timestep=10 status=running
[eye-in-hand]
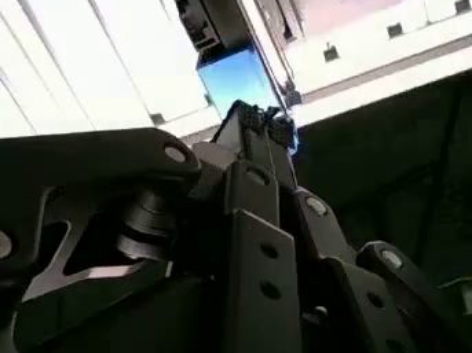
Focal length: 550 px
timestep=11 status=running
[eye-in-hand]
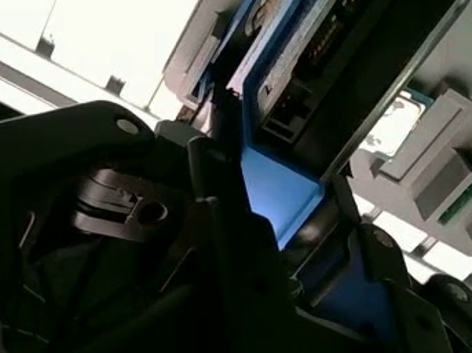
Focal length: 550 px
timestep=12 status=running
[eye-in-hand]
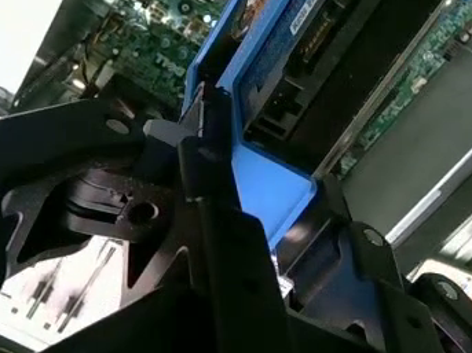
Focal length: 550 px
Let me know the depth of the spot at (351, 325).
105 millimeters.
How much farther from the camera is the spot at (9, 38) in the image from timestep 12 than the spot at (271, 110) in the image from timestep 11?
164 millimeters.
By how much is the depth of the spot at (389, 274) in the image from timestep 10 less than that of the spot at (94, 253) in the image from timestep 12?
430 millimeters.
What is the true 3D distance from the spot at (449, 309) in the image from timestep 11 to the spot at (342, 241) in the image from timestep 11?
27 millimeters.
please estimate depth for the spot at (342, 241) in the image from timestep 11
127 millimeters.
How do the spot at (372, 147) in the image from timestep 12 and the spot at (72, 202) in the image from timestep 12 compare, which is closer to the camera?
The spot at (72, 202) in the image from timestep 12.
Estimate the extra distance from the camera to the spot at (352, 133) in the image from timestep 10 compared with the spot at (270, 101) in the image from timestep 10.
1054 millimeters.
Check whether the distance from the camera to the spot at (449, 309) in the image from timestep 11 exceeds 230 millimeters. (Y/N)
N.
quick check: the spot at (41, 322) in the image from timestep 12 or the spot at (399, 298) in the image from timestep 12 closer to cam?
The spot at (399, 298) in the image from timestep 12.
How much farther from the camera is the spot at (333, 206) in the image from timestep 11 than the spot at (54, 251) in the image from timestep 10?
38 millimeters.
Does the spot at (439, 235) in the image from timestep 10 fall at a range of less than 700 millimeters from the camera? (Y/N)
N.
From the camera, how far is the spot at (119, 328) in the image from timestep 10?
74 millimeters.
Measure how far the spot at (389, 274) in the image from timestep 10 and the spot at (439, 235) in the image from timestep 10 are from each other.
1355 millimeters.
